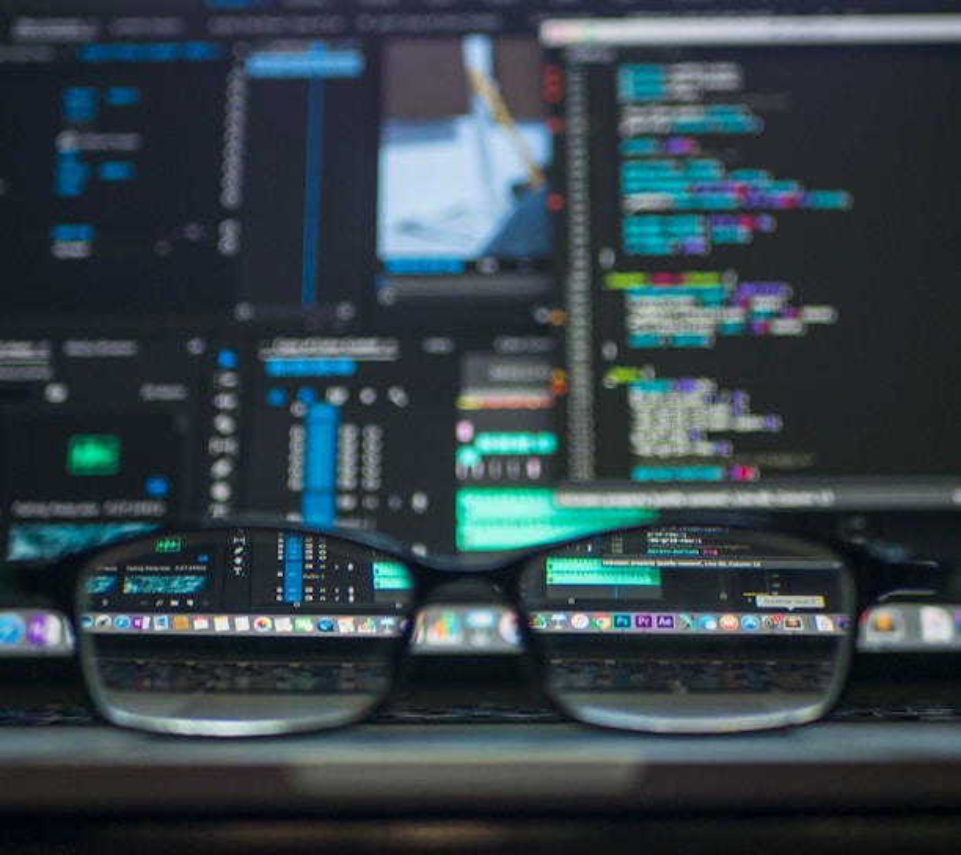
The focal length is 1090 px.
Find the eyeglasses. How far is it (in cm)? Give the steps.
Pixel: (372, 601)
Endpoints: (21, 582), (850, 626)
Apparent span = sqrt((850 - 21)**2 + (626 - 582)**2) = 830 px
True span ~ 12.8 cm
Depth = focal length * true span / apparent span = 1090 * 12.8 / 830 = 16.8 cm
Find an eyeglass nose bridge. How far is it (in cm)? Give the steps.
Pixel: (468, 616)
Endpoints: (415, 616), (522, 616)
Apparent span = 522 - 415 = 107 px
True span ~ 1.8 cm
Depth = focal length * true span / apparent span = 1090 * 1.8 / 107 = 18.3 cm
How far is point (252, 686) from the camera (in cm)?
16.2
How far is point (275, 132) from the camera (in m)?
0.225
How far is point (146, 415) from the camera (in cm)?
21.1
